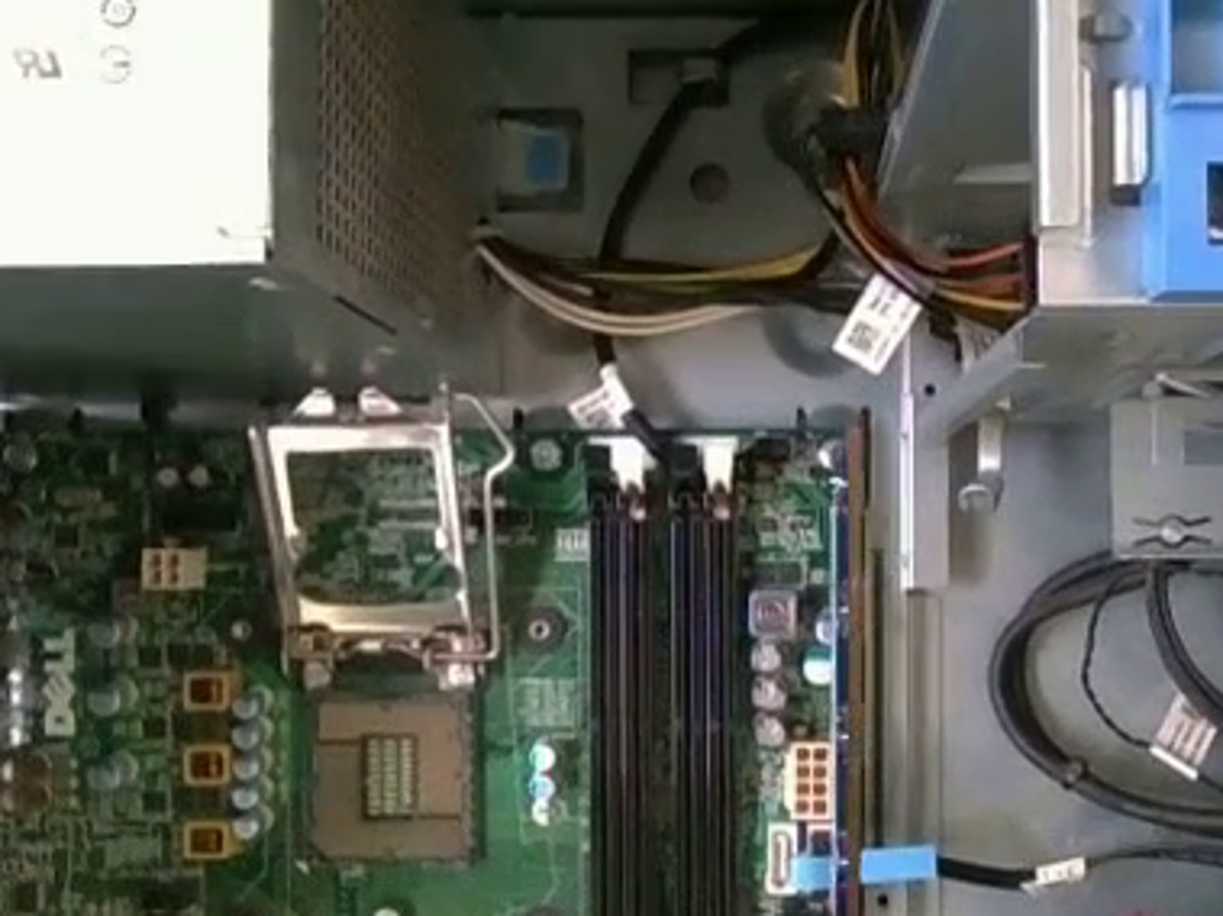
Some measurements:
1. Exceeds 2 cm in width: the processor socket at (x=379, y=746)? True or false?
True
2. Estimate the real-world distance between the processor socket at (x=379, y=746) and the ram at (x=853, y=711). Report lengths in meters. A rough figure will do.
0.12 m
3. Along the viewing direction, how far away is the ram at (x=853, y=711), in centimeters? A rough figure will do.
31 cm
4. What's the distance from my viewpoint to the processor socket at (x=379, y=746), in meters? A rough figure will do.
0.32 m
